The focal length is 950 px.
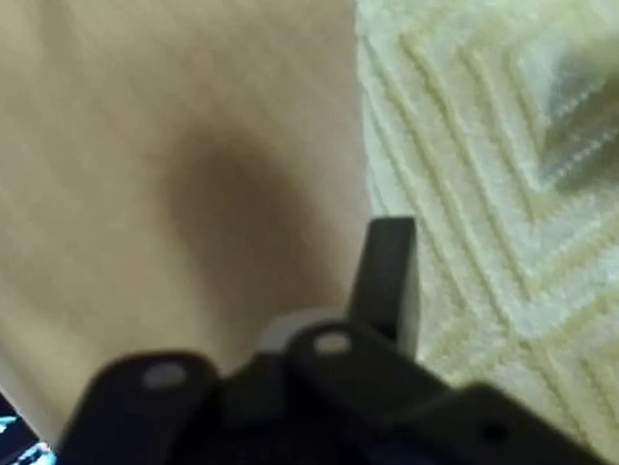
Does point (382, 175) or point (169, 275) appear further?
point (169, 275)

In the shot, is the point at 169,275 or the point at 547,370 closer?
the point at 547,370

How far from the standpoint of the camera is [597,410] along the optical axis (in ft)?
0.587

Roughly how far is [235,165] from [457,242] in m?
0.097

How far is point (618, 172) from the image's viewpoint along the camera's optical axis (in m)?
0.166

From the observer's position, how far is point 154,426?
106 millimetres

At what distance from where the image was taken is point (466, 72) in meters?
0.187

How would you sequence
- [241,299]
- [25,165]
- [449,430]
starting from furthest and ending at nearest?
1. [25,165]
2. [241,299]
3. [449,430]

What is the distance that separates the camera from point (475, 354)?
0.199 metres

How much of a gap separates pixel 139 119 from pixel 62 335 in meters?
0.095

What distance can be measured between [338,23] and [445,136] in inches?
2.37

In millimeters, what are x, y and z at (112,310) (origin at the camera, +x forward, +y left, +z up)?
(330, 62, -25)

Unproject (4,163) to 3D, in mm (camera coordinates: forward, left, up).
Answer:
(330, 96, 23)

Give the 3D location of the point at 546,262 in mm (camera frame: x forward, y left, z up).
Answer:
(180, -46, -6)

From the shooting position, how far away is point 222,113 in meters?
0.272

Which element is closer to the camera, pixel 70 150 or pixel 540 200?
pixel 540 200

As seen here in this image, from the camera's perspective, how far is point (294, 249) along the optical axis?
278mm

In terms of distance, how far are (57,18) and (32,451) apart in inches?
57.98

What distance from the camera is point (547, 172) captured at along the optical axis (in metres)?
0.176

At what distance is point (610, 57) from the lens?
0.164 m

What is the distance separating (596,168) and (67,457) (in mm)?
106

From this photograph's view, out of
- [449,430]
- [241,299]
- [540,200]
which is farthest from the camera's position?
[241,299]
